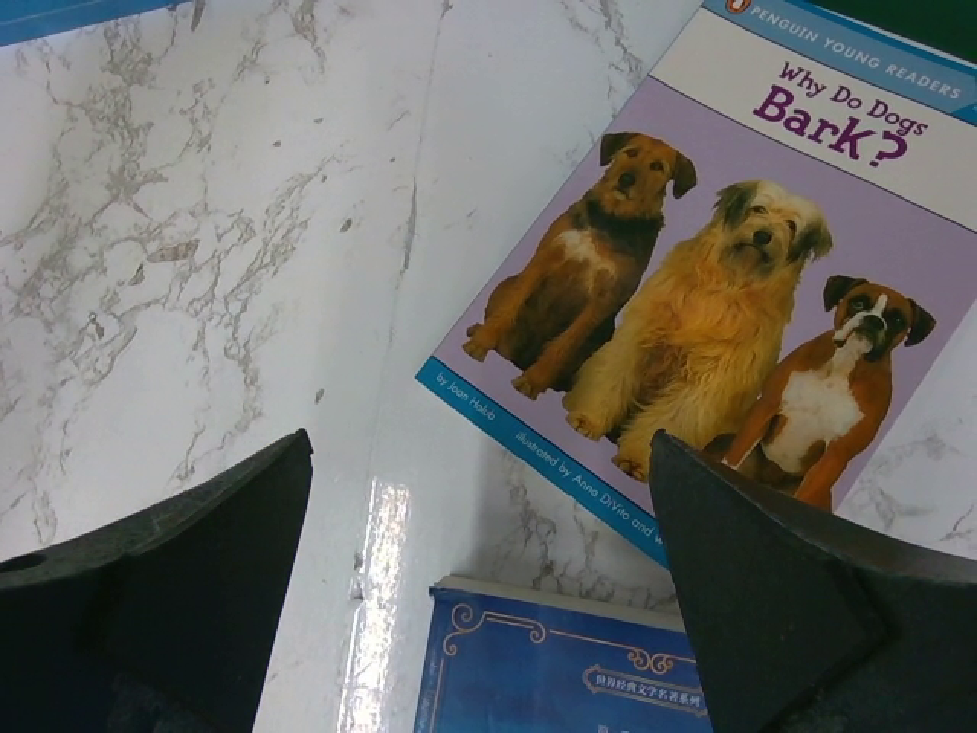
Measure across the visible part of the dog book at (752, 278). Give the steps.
True size ≈ 23.0 cm
Endpoints: (580, 502), (929, 50)
Size in the image = sqrt((929 - 580)^2 + (502 - 50)^2) = 571 px
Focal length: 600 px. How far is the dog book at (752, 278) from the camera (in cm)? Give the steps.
Distance from the camera = focal length * true size / size in the image = 600 * 23.0 / 571 = 24.2 cm
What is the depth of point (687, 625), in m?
0.123
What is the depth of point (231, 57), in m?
0.304
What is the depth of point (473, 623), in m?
0.199
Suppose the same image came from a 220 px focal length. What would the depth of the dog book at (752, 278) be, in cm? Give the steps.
Distance from the camera = focal length * true size / size in the image = 220 * 23.0 / 571 = 8.9 cm
